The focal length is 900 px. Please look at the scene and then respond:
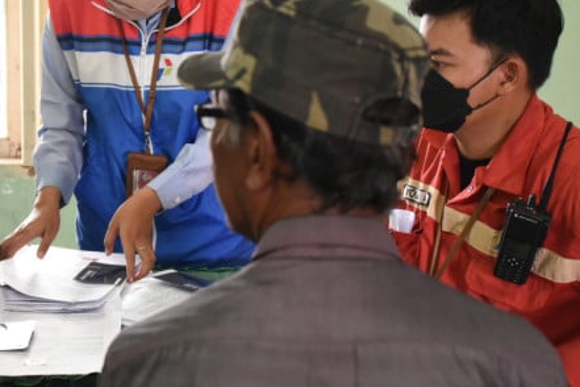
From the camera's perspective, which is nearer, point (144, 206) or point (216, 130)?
point (216, 130)

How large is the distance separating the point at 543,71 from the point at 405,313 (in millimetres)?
932

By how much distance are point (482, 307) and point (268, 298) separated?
0.22 meters

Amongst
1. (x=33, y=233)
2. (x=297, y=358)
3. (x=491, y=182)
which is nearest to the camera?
(x=297, y=358)

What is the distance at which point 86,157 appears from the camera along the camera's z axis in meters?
2.38

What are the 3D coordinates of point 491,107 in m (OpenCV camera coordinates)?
(0.36, -0.15, 1.66)

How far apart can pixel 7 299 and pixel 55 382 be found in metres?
0.41

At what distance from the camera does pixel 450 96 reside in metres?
1.64

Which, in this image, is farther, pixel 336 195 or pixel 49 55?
pixel 49 55

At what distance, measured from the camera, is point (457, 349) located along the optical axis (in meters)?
0.86

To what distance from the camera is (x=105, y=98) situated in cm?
227

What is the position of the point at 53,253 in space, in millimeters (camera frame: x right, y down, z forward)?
(-585, 148, 2173)

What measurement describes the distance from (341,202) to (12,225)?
3.11 m

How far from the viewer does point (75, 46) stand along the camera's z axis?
7.47 feet

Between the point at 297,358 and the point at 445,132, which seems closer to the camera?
the point at 297,358

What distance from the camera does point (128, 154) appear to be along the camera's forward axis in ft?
7.42

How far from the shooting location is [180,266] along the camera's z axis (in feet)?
6.93

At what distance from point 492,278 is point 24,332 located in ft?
2.83

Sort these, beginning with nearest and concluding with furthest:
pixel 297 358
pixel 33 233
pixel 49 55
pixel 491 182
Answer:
1. pixel 297 358
2. pixel 491 182
3. pixel 33 233
4. pixel 49 55

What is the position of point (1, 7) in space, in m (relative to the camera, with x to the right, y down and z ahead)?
(-1.22, -0.79, 3.72)

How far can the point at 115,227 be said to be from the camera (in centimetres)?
187

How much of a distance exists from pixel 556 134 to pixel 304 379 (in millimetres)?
938

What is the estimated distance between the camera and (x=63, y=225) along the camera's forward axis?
12.3 ft
